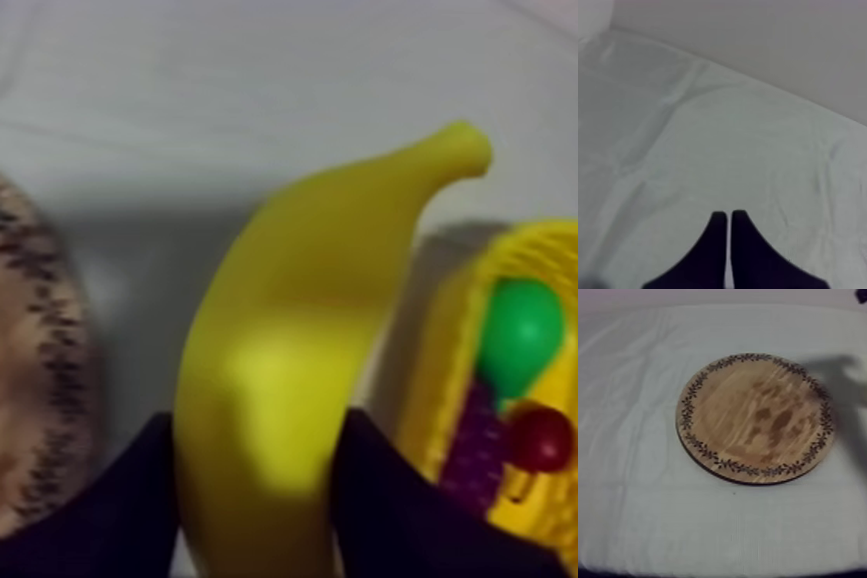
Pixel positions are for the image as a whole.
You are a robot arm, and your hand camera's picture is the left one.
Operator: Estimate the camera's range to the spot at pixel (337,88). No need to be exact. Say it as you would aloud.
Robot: Fifteen inches
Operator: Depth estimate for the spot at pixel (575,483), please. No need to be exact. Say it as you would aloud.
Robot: Fourteen inches
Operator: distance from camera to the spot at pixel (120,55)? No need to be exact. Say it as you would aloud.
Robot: Fourteen inches
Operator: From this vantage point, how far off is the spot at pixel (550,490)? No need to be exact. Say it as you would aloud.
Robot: Fifteen inches
